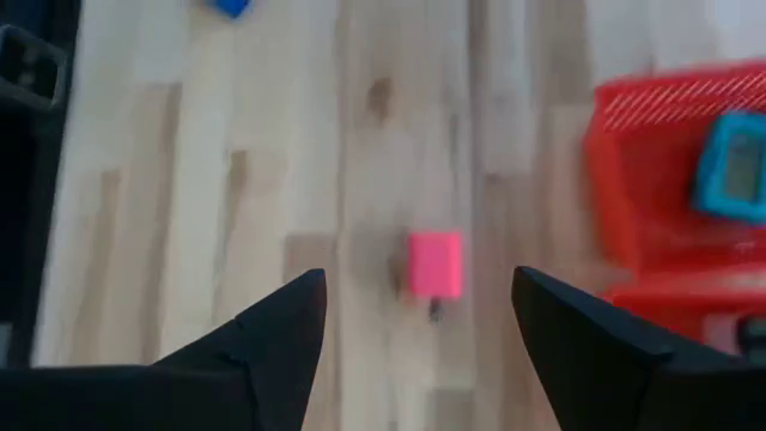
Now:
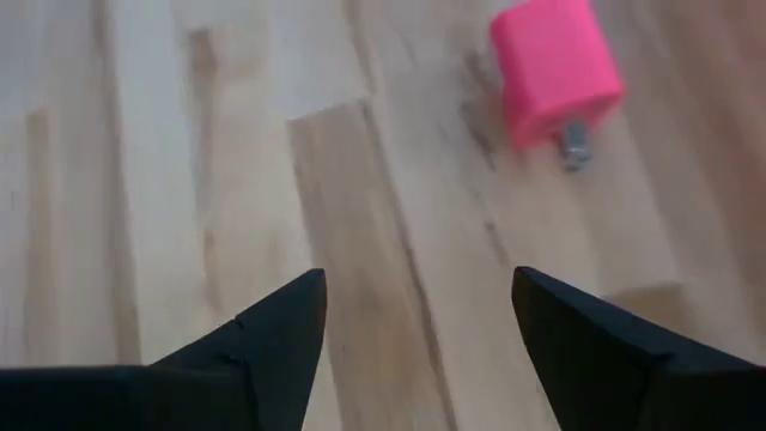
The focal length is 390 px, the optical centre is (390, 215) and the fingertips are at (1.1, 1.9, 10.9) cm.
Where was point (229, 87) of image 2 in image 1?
[252, 198]
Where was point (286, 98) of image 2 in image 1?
[288, 218]
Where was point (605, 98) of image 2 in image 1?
[451, 297]
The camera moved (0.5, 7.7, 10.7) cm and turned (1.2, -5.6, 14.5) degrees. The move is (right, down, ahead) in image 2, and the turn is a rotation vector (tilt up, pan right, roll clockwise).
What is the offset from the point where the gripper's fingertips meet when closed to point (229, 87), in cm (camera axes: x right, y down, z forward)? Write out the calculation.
Same point in image 1: (252, 198)
Lens distortion: small
Without the rotation = (252, 198) rotated by (-1.2, 5.6, -14.5) degrees = (294, 236)
Shift in y = 236 − 87 = 149 px
Pixels from centre = 236 − 215 = 21 px
Depth = (focal length × move down − pixels from centre × move ahead) ÷ shift = (390 × 7.7 − 21 × 10.7) ÷ 149 = (3003 − 224.7) ÷ 149 = 2778.3 ÷ 149 = 18.6 cm
Right of the camera = (x − centre x) × depth ÷ focal length = (229 − 390) × 18.6 ÷ 390 = -7.7 cm
Down from the camera = (y − centre y) × depth ÷ focal length = (87 − 215) × 18.6 ÷ 390 = -6.1 cm
Offset = (right, down, depth) − fingertips = (-7.7, -6.1, 18.6) − (1.1, 1.9, 10.9) = (-8.8, -8.0, 7.7) cm
Between the fingers? no
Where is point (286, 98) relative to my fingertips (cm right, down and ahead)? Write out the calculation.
Same point in image 1: (288, 218)
Lens distortion: small
Without the rotation = (288, 218) rotated by (-1.2, 5.6, -14.5) degrees = (332, 246)
Shift in y = 246 − 98 = 148 px
Pixels from centre = 246 − 215 = 31 px
Depth = (focal length × move down − pixels from centre × move ahead) ÷ shift = (390 × 7.7 − 31 × 10.7) ÷ 148 = (3003 − 331.7) ÷ 148 = 2671.3 ÷ 148 = 18.0 cm
Right of the camera = (x − centre x) × depth ÷ focal length = (286 − 390) × 18.0 ÷ 390 = -4.8 cm
Down from the camera = (y − centre y) × depth ÷ focal length = (98 − 215) × 18.0 ÷ 390 = -5.4 cm
Offset = (right, down, depth) − fingertips = (-4.8, -5.4, 18.0) − (1.1, 1.9, 10.9) = (-5.9, -7.3, 7.1) cm
Between the fingers? no
